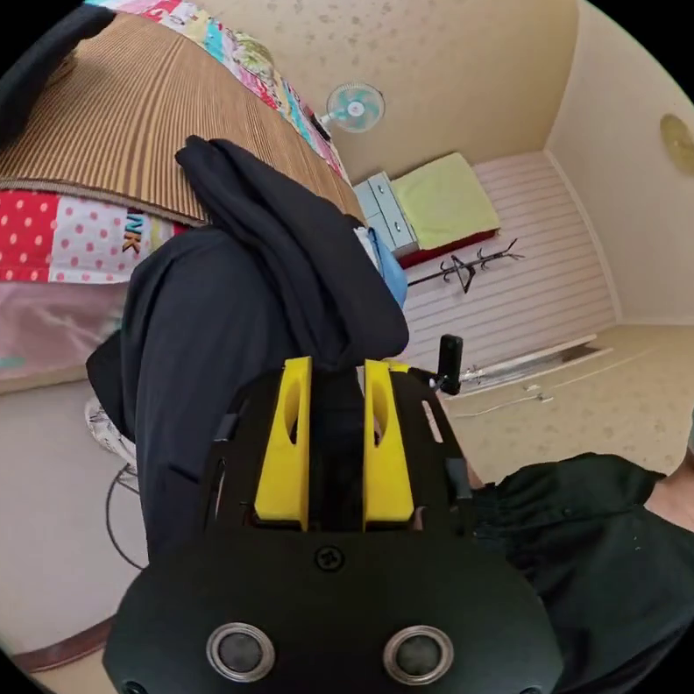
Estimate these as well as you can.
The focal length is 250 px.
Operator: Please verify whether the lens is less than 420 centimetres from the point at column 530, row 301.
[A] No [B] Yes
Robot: [B]
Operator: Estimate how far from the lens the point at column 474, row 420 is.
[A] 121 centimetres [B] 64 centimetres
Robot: [A]
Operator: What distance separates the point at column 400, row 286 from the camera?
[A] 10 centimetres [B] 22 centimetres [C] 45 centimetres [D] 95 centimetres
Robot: [D]
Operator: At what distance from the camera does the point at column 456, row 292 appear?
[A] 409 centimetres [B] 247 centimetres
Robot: [B]
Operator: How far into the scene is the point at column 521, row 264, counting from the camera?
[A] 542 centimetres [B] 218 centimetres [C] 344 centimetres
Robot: [B]
